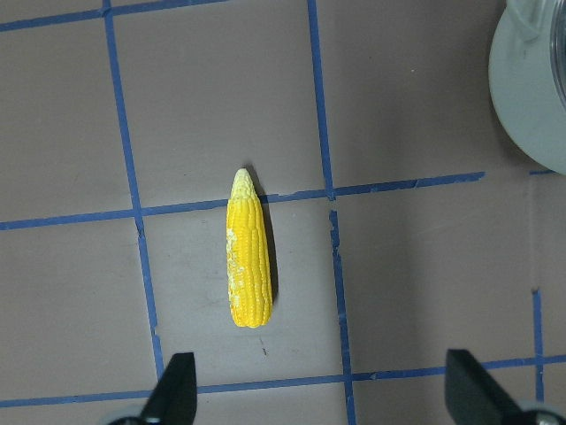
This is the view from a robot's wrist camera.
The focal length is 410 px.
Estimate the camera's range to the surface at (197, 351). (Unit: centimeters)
52.4 cm.

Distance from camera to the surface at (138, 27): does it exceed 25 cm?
Yes.

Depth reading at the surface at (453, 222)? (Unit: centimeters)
49.2 cm.

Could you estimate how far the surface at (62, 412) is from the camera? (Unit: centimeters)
54.1 cm.

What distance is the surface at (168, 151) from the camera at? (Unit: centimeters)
49.5 cm.

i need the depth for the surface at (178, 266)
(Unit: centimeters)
51.2 cm.

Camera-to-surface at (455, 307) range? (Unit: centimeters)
50.5 cm.

